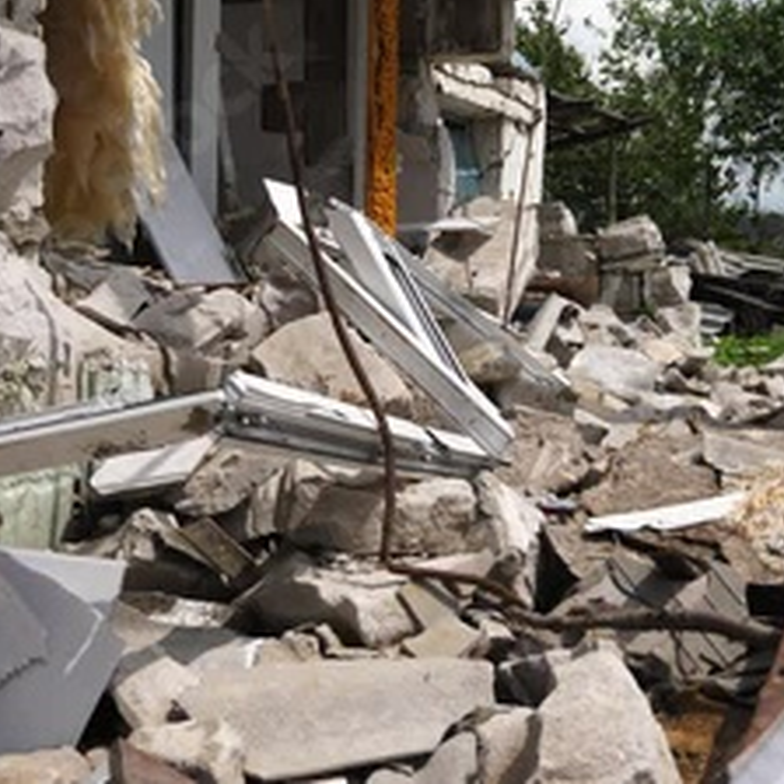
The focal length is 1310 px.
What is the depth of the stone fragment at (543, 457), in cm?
453.9
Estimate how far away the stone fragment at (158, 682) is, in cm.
234.8
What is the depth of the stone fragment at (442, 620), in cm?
284.2
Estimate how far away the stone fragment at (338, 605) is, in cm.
283.8
